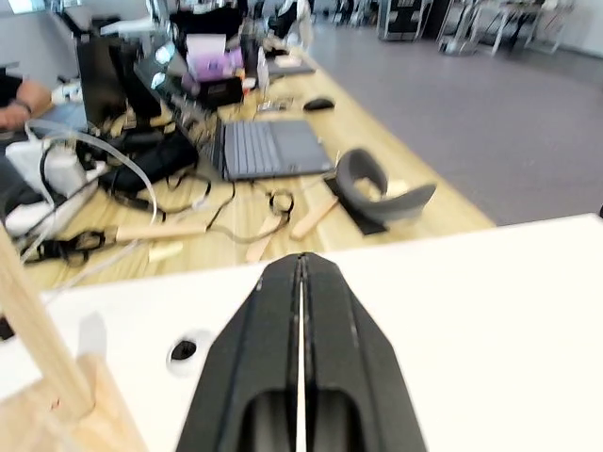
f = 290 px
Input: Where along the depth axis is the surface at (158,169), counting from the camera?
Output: 60.1 cm
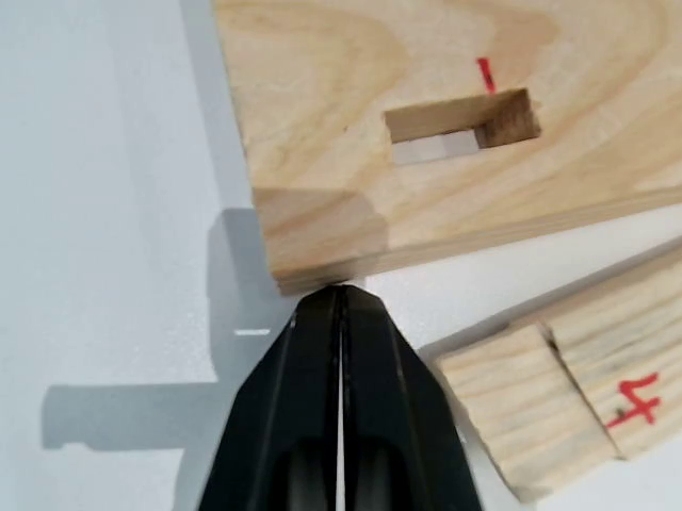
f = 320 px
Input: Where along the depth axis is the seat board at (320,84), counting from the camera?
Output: 8.3 cm
